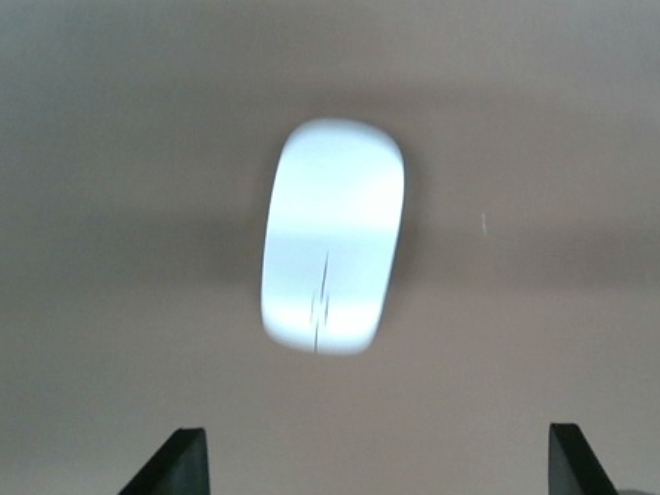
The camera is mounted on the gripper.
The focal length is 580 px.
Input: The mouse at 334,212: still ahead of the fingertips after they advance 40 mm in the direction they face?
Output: yep
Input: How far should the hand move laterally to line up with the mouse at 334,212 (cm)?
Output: left by 2.7
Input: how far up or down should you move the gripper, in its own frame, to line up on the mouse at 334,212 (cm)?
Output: up by 5.6
